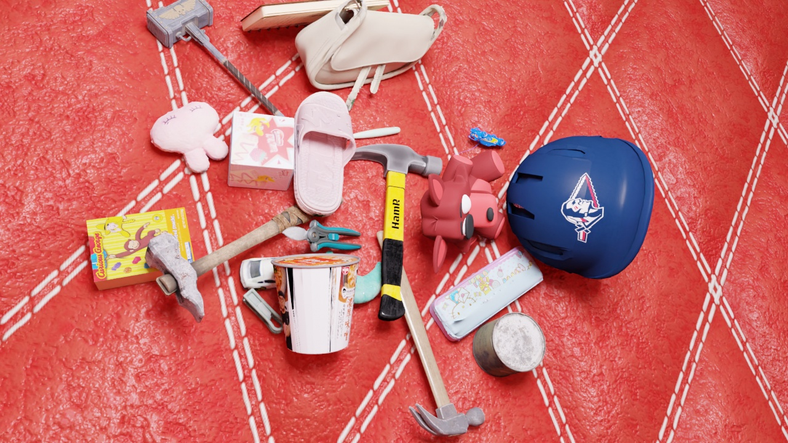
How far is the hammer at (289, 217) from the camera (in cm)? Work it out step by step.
Edges: (197, 321), (322, 214)
Real size across the view ≈ 23.9 cm
Size in pixels = √((322 − 197)² + (321 − 214)²) = 165 px
Focal length ≈ 560 px
Depth = focal length × real size / size in pixels = 560 × 23.9 / 165 = 81.1 cm
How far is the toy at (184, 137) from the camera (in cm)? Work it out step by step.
Edges: (152, 143), (217, 114)
Real size across the view ≈ 11.1 cm
Size in pixels = √((217 − 152)² + (143 − 114)²) = 71 px
Depth = focal length × real size / size in pixels = 560 × 11.1 / 71 = 87.5 cm
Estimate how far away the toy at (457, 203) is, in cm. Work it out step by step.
Edges: (493, 149), (435, 271)
Real size across the view ≈ 21.6 cm
Size in pixels = √((493 − 435)² + (271 − 149)²) = 135 px
Depth = focal length × real size / size in pixels = 560 × 21.6 / 135 = 89.6 cm
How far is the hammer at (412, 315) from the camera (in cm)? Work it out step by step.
Edges: (402, 272), (484, 420)
Real size across the view ≈ 25.9 cm
Size in pixels = √((484 − 402)² + (420 − 272)²) = 169 px
Depth = focal length × real size / size in pixels = 560 × 25.9 / 169 = 85.8 cm
